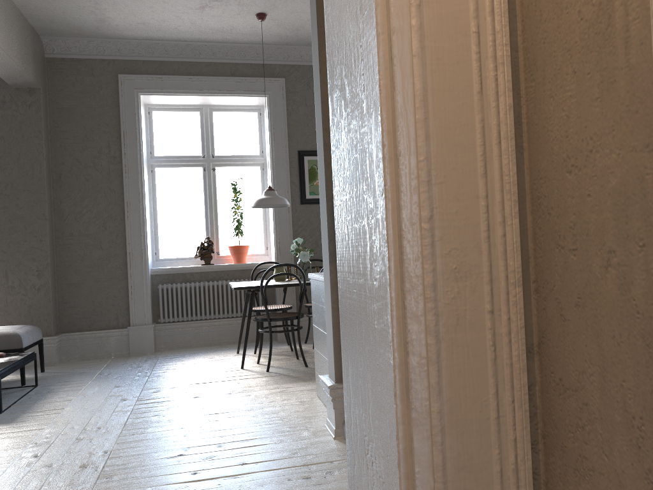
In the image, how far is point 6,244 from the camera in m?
5.53

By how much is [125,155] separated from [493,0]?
573 cm

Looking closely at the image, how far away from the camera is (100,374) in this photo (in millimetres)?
5056

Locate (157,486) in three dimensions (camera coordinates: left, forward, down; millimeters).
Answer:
(865, 2521, 1077)

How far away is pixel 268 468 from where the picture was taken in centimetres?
266

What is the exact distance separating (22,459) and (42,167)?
3550 mm

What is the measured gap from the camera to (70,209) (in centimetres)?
586

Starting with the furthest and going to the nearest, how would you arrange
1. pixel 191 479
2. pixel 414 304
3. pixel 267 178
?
1. pixel 267 178
2. pixel 191 479
3. pixel 414 304

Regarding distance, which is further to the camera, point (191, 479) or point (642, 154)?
point (191, 479)

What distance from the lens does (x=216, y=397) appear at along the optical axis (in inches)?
158

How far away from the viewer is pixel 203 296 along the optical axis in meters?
6.28

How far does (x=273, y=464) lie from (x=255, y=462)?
0.10 metres

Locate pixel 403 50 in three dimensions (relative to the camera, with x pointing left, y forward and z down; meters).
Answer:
(-0.08, 0.86, -0.30)

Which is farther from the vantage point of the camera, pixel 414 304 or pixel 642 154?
pixel 414 304

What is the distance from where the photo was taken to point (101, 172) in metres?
5.94

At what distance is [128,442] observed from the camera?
3146 millimetres

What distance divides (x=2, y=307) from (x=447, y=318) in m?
5.87

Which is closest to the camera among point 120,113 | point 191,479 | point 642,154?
point 642,154

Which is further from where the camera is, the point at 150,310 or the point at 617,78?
the point at 150,310

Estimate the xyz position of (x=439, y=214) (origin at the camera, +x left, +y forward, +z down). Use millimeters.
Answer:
(-135, 865, -46)

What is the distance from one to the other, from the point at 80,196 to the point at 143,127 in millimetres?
1009

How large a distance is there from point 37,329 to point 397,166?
210 inches

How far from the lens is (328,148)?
3.07 meters
